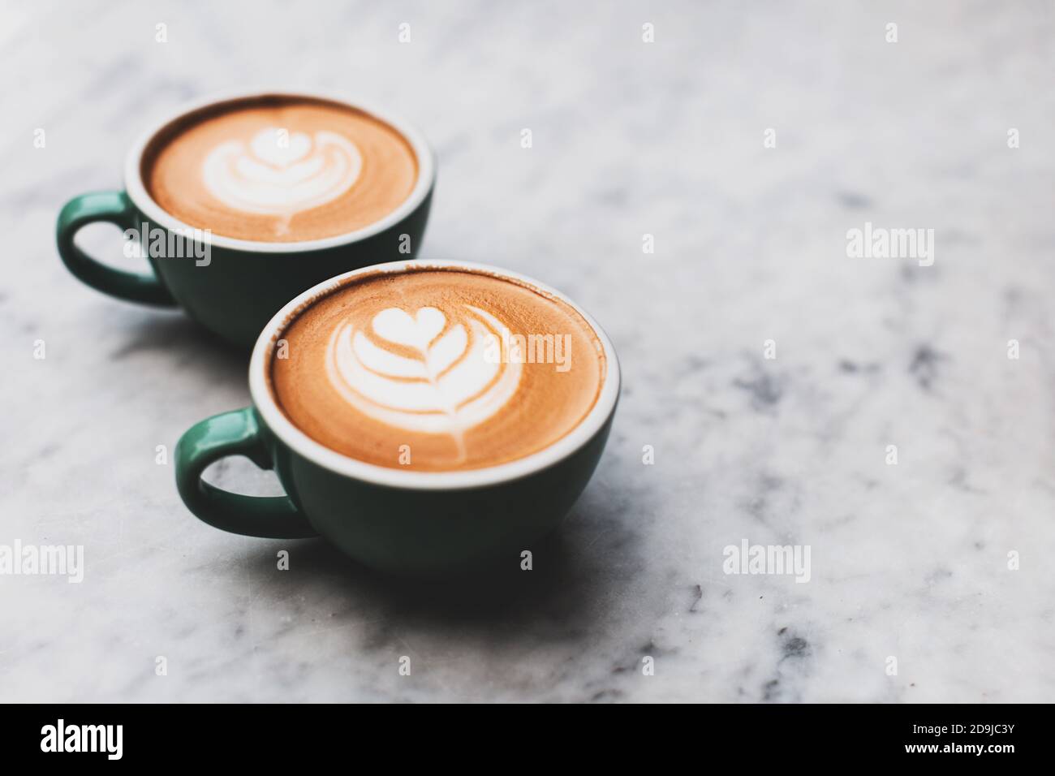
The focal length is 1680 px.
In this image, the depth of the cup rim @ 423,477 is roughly 42 centimetres.
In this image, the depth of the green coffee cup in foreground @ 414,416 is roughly 45 centimetres.
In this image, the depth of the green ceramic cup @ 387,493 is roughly 42 centimetres.
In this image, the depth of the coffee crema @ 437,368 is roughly 46 centimetres.
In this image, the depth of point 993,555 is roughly 50 centimetres.
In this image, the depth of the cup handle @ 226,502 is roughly 47 centimetres.
